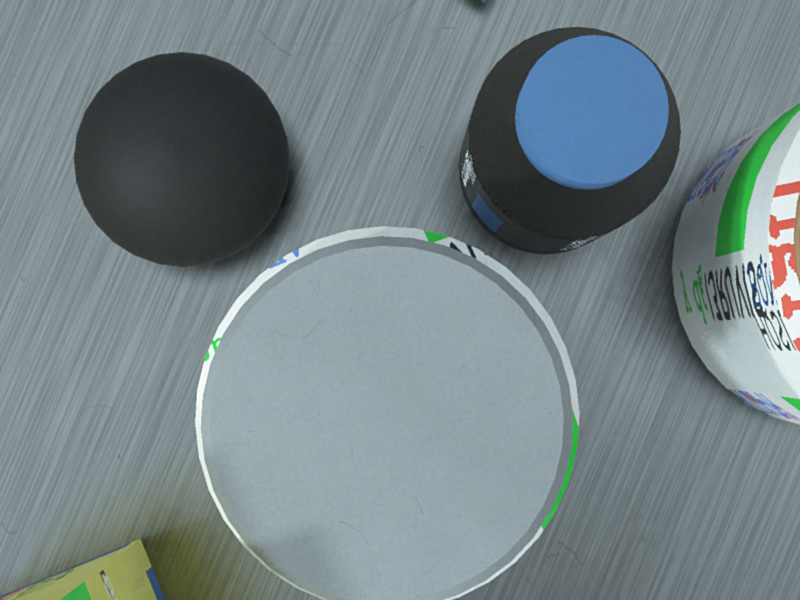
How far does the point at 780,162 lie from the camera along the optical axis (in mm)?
339

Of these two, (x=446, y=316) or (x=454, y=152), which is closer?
(x=446, y=316)

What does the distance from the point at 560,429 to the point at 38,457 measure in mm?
182

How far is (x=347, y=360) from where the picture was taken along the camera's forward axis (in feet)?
1.082

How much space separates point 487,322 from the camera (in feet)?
1.083

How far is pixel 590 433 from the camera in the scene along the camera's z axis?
45.9 cm

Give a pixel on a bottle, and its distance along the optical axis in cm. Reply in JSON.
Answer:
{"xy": [568, 140], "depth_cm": 34.6}

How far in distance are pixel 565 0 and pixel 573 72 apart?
121 millimetres

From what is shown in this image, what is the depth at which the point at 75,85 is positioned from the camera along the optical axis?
46.1cm

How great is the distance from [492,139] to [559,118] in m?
0.029

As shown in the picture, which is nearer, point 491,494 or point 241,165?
point 491,494

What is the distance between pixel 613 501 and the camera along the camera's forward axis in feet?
1.503

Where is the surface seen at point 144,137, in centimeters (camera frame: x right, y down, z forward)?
(-6.0, -3.8, 40.7)

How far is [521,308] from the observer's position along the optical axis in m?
0.330

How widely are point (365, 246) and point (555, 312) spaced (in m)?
0.138

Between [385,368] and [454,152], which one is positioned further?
[454,152]

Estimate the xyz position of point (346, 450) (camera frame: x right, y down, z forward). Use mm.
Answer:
(-10, 29, 329)

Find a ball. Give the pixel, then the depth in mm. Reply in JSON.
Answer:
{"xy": [181, 159], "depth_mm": 407}

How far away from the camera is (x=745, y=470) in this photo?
1.504ft
